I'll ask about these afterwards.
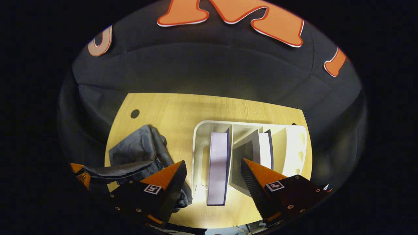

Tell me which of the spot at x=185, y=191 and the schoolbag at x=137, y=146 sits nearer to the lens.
The spot at x=185, y=191
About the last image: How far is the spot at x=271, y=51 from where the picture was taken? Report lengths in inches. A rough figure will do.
8 inches
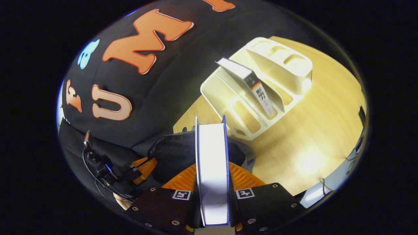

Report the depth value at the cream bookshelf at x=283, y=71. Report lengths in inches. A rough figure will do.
9 inches
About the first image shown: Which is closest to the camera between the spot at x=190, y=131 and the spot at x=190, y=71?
The spot at x=190, y=71
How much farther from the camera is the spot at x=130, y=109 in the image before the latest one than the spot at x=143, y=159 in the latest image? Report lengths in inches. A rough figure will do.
5 inches
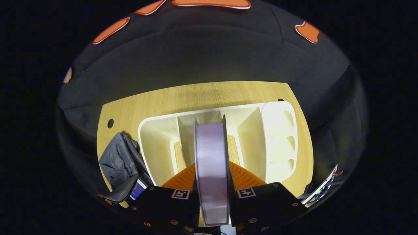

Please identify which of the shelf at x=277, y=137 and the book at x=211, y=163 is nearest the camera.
The book
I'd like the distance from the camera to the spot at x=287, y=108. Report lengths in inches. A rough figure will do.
7 inches
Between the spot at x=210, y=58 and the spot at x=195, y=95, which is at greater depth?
The spot at x=195, y=95
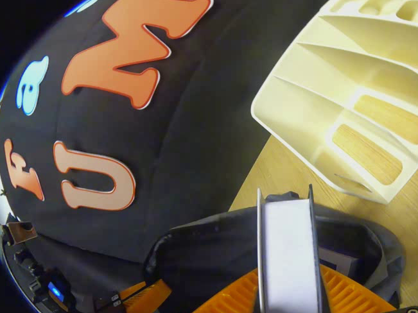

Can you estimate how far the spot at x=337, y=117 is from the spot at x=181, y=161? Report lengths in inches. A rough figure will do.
18 inches
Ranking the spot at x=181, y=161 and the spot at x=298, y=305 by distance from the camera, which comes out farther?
The spot at x=181, y=161
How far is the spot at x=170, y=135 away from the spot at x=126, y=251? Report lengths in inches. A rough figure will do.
28 inches
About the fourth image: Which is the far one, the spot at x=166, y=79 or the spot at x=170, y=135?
The spot at x=170, y=135
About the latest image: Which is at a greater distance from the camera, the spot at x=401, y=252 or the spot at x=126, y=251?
The spot at x=126, y=251
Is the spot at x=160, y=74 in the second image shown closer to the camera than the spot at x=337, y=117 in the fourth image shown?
No
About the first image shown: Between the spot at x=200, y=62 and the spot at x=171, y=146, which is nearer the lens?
The spot at x=200, y=62
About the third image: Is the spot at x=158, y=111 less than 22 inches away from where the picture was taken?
Yes
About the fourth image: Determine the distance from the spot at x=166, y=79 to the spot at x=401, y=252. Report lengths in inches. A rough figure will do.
25 inches
